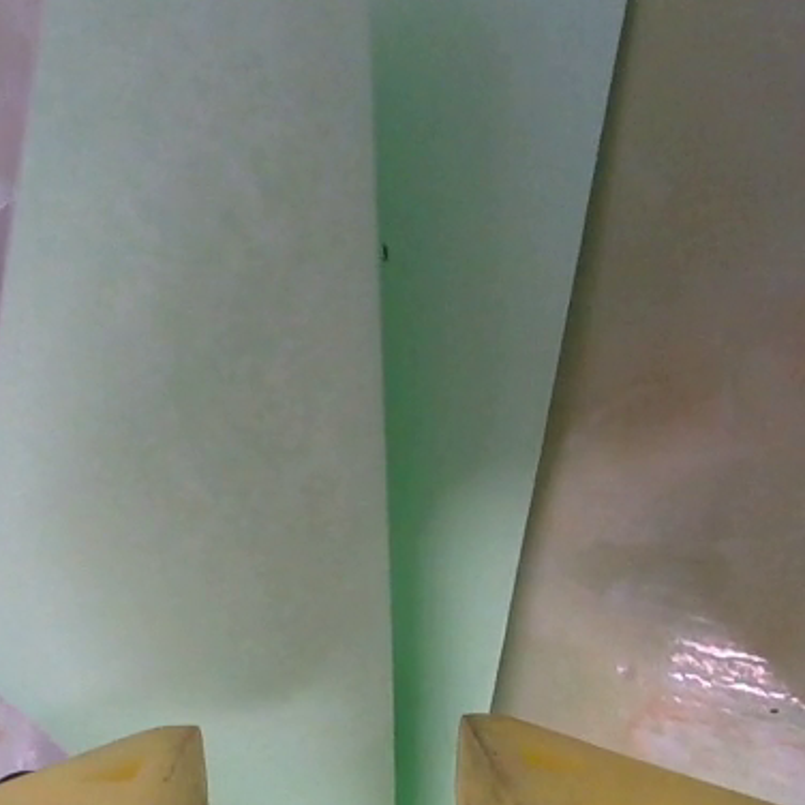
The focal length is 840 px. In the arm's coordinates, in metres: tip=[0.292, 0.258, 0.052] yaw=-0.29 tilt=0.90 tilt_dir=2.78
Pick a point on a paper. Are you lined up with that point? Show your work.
Paper: pixel (495, 11)
Where the gripper would land, going straight down: (547, 625)
Gap right in the picture ≈ -0.013 m
Gap up in the picture ≈ 0.078 m
Picture right, in the arm's axes = (cos(yaw), sin(yaw)) = (cos(-0.29), sin(-0.29)) = (0.958, -0.286)
Picture up, in the arm's axes = (-sin(yaw), cos(yaw)) = (0.286, 0.958)
Move = gap right * picture right + gap up * picture up = -0.013 * (0.958, -0.286) + 0.078 * (0.286, 0.958) = (0.010, 0.078) m
New position = tip + move = (0.292, 0.258) + (0.010, 0.078) = (0.302, 0.336) m
Length of the move = sqrt(0.010^2 + 0.078^2) = 0.079 m
Lined up (within 0.02 m)? 0.079 >= 0.02, so no
